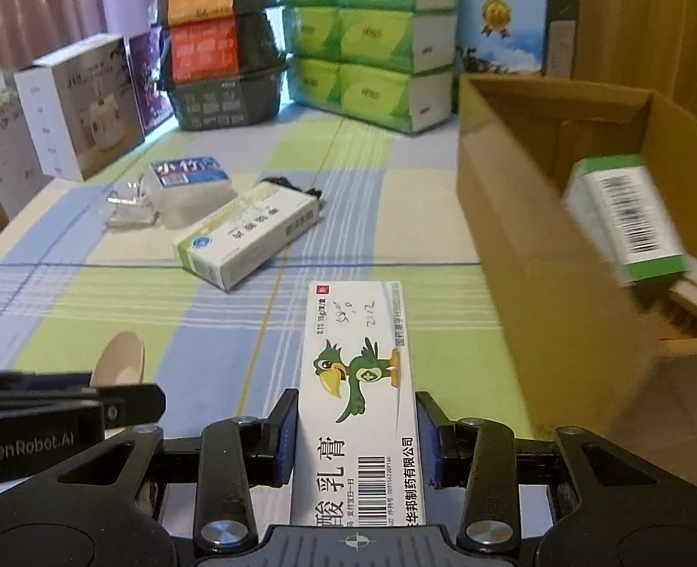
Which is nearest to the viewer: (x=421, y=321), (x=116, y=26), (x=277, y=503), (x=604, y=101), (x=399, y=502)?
(x=399, y=502)

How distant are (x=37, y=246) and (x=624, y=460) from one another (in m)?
0.57

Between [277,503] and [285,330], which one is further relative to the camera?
[285,330]

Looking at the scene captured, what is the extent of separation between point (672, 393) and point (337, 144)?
51.0 cm

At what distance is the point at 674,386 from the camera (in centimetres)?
12.5

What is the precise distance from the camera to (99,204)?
502mm

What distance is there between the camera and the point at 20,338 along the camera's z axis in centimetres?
32.8

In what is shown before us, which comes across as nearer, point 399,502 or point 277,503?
point 399,502

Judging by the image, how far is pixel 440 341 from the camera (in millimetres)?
306

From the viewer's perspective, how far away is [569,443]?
0.260 feet

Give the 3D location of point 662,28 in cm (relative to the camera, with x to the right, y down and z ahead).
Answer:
(55.7, -46.0, 56.9)

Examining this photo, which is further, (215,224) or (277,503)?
(215,224)

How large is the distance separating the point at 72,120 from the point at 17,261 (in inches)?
8.36

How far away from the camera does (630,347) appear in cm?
13.0

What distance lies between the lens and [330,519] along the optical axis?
0.11 m

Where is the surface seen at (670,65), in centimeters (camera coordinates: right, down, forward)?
(59.1, -40.9, 60.9)

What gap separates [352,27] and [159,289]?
0.42 m

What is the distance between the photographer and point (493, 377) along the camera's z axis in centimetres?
27.7

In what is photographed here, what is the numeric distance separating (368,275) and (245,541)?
31.4 centimetres

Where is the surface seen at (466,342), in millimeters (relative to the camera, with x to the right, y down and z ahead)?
(81, 41, 303)

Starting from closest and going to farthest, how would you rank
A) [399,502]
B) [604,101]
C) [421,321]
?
[399,502]
[421,321]
[604,101]

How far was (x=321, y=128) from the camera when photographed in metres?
0.62

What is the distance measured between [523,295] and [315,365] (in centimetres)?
16.1
